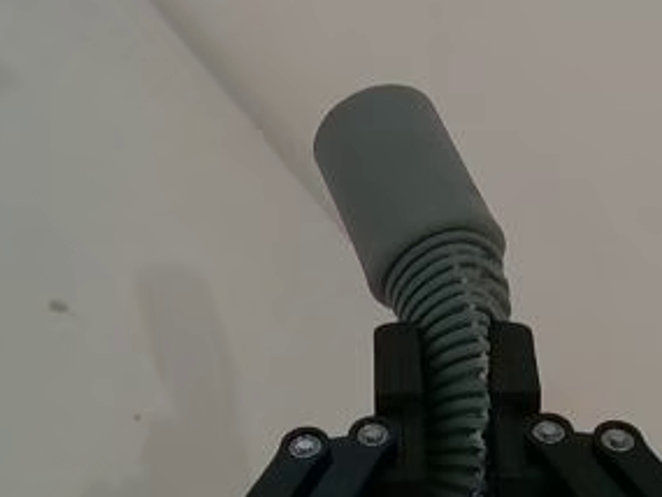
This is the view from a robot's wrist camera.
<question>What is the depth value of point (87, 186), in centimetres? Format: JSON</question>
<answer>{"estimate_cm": 33.0}</answer>
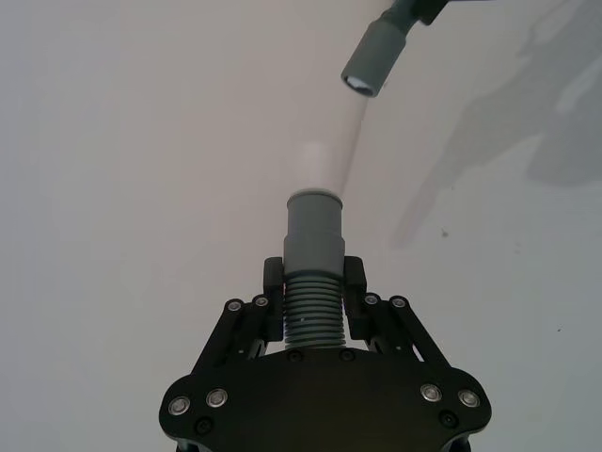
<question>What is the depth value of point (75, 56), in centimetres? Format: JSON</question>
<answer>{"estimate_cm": 41.0}</answer>
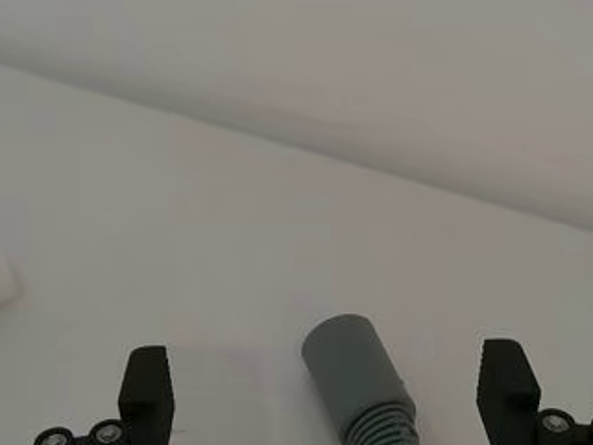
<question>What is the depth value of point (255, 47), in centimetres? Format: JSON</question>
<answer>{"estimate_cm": 36.4}</answer>
